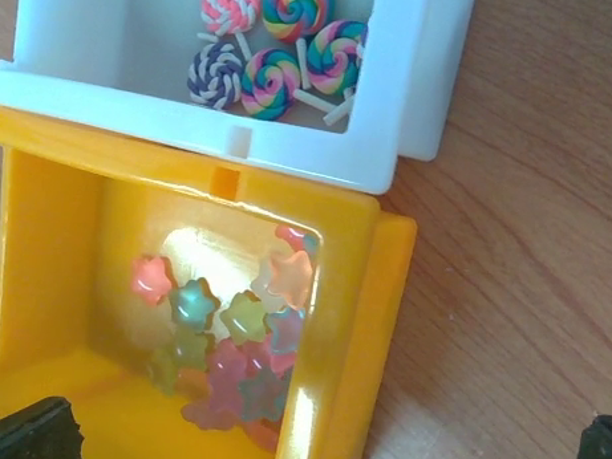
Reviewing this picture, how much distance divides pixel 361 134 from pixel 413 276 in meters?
0.09

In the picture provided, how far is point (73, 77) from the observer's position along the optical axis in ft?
0.70

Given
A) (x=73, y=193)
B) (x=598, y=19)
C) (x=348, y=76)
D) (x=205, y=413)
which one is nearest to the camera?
(x=598, y=19)

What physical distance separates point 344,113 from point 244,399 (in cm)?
11.0

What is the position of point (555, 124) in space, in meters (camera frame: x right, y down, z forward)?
(0.077, -0.032, 0.157)

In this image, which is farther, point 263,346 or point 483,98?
point 263,346

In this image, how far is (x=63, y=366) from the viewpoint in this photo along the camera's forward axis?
0.23 meters

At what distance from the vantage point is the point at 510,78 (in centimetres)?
16.3

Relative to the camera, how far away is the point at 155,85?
224 millimetres

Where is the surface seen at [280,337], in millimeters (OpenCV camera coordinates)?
(-9, 39, 188)

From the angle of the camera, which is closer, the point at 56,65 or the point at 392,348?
the point at 392,348

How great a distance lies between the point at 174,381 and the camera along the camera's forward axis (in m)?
0.22

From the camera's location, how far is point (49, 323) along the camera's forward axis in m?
0.23

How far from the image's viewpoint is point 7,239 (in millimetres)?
208

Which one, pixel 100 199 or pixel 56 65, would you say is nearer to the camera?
pixel 56 65

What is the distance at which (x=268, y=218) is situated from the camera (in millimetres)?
113

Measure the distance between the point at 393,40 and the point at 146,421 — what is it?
0.17 m

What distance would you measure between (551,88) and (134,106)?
0.12 m

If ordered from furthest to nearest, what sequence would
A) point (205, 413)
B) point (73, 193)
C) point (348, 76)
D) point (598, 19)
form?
point (73, 193) → point (205, 413) → point (348, 76) → point (598, 19)

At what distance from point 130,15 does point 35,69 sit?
5.0cm

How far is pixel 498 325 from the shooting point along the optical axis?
0.17 m

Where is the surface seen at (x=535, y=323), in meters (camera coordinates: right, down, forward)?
(0.074, 0.030, 0.162)
